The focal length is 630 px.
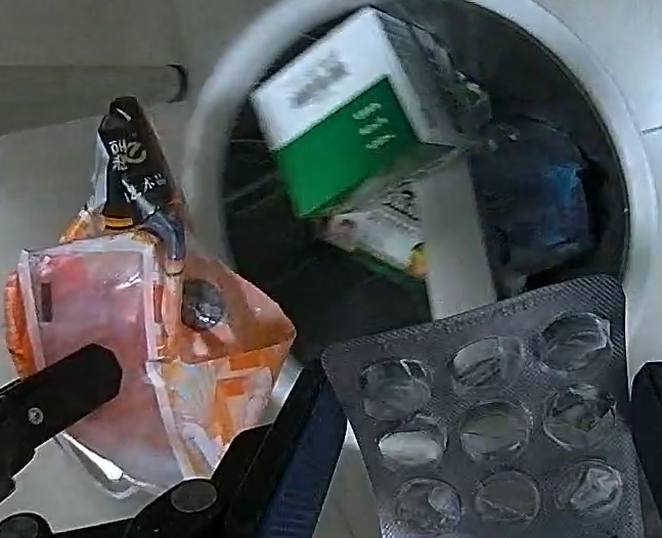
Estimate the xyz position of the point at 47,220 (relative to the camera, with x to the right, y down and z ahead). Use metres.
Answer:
(-0.377, -0.055, 0.778)

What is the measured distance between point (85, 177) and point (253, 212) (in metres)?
0.43

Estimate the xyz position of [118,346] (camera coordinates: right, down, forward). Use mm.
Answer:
(-72, 26, 205)

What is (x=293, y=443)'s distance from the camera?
0.10 metres

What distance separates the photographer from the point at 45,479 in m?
0.92

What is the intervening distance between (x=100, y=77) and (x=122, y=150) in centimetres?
44.3

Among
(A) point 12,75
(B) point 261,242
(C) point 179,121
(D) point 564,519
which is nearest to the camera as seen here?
(D) point 564,519

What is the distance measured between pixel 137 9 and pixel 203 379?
59.9 centimetres

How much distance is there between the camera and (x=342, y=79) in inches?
12.52

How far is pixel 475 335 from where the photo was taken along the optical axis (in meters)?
0.12

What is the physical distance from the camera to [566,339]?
0.385ft

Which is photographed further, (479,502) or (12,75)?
(12,75)

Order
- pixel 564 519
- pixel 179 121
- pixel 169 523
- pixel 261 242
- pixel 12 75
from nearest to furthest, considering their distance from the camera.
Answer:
pixel 169 523, pixel 564 519, pixel 261 242, pixel 12 75, pixel 179 121

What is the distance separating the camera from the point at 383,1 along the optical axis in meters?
0.30

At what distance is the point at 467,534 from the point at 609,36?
481 millimetres

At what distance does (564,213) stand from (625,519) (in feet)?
1.05

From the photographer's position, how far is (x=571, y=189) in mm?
406

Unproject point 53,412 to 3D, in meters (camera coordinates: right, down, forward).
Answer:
(-0.081, 0.041, 0.167)

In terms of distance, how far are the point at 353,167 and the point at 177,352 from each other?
15.9 centimetres

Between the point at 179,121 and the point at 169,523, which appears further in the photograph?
the point at 179,121

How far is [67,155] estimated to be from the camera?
2.433ft

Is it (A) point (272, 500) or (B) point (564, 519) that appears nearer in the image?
(A) point (272, 500)

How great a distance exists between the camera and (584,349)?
0.382 feet
